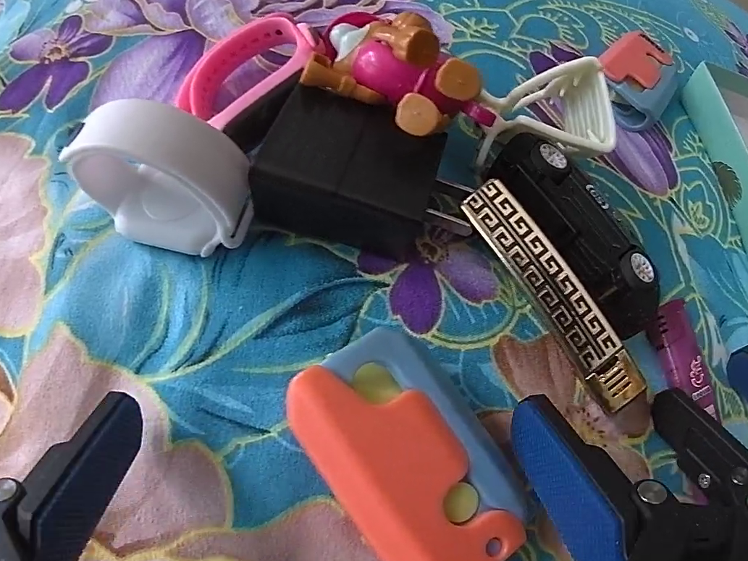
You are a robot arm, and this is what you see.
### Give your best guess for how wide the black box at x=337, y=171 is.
Around 2.0 inches across.

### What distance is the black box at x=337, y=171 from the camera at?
Maybe 4.8 inches.

